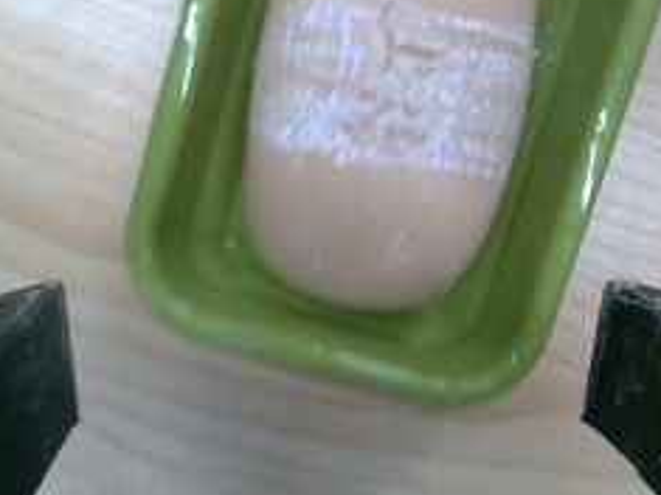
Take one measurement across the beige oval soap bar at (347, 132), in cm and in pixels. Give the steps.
Actual size ≈ 5.3 cm
Edge pixels: (251, 132), (518, 132)
Apparent size = 518 − 251 = 267 px
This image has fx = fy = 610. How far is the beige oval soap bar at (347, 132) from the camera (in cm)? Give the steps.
Depth = focal length × actual size / apparent size = 610 × 5.3 / 267 = 12.1 cm
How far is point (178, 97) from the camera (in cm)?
11.8
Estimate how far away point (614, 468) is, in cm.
16.8
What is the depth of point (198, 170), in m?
0.135
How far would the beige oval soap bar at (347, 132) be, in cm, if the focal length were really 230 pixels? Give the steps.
Depth = focal length × actual size / apparent size = 230 × 5.3 / 267 = 4.6 cm
